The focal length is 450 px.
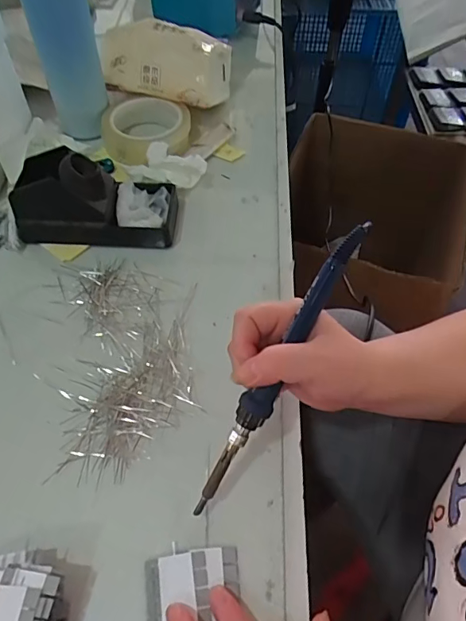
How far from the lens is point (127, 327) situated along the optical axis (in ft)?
1.328

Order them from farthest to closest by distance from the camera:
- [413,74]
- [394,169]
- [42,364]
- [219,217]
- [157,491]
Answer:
[413,74] > [394,169] > [219,217] > [42,364] > [157,491]

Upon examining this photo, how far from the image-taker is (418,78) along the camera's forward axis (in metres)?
1.803

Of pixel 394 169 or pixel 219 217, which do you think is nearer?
pixel 219 217

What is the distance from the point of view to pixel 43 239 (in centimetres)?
46.6

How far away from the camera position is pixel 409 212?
1.150 m

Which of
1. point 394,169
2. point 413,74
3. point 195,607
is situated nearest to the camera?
point 195,607

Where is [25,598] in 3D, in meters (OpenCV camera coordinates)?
(-0.119, 0.165, 0.260)

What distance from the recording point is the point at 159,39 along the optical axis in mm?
553

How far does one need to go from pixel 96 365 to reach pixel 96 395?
0.027m

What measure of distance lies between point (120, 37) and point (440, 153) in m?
0.822

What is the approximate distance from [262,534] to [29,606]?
0.482ft

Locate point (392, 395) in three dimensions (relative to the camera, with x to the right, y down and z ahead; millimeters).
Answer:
(109, 58, 311)

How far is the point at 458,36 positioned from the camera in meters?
1.240

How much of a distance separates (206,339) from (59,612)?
0.718 ft

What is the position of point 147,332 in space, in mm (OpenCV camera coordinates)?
(-75, 19, 400)

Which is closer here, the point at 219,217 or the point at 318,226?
the point at 219,217

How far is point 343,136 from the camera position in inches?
45.54

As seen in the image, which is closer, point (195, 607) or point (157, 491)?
point (195, 607)

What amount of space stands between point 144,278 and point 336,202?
0.936 m

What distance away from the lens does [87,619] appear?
0.283 meters

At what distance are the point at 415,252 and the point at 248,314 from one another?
3.604 feet

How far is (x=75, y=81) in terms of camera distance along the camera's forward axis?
0.541 meters
